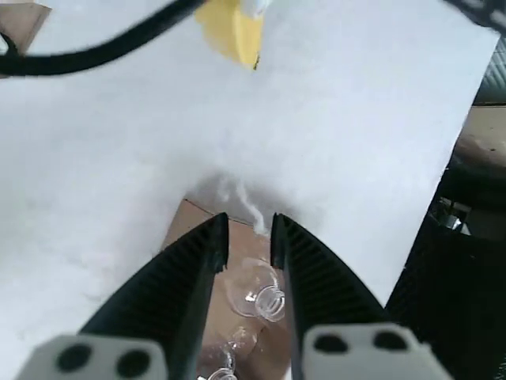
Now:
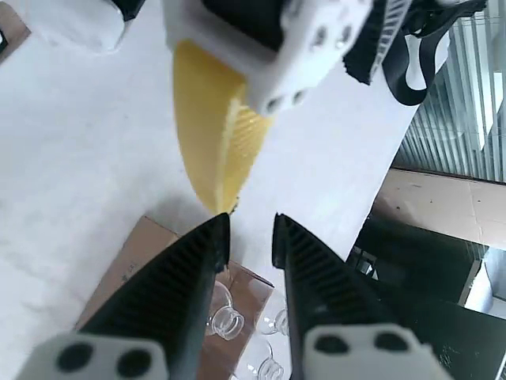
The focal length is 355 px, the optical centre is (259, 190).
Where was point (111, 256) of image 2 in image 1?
[160, 241]
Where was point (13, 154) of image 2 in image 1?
[42, 153]
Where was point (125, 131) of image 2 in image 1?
[150, 112]
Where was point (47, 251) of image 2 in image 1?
[95, 243]
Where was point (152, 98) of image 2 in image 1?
[173, 71]
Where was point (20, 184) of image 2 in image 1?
[54, 181]
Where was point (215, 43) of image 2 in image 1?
moved
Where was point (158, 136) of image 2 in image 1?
[186, 112]
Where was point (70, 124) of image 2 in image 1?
[92, 114]
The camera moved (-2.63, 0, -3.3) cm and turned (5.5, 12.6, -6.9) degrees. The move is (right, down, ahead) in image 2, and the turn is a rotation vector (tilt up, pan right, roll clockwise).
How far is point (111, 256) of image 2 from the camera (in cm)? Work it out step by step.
Same point in image 1: (160, 241)
Lens distortion: small
Corrected for the turn = (160, 241) rotated by (-5.5, -12.6, 6.9) degrees = (58, 264)
Parallax in x = 58 - 111 = -53 px
Pixels from centre = 58 - 259 = -201 px
Depth = (focal length · move right - pixels from centre · move ahead) / parallax = (355 · (-2.63) - (-201) · (-3.3)) / (-53) = (-933.65 - 663.3) / (-53) = -1596.95 / (-53) = 30.1 cm
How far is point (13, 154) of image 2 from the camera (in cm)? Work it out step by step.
Same point in image 1: (42, 153)
Lens distortion: small
Corrected for the turn = (42, 153) rotated by (-5.5, -12.6, 6.9) degrees = (-75, 148)
Parallax in x = -75 - 13 = -88 px
Pixels from centre = -75 - 259 = -334 px
Depth = (focal length · move right - pixels from centre · move ahead) / parallax = (355 · (-2.63) - (-334) · (-3.3)) / (-88) = (-933.65 - 1102.2) / (-88) = -2035.85 / (-88) = 23.1 cm
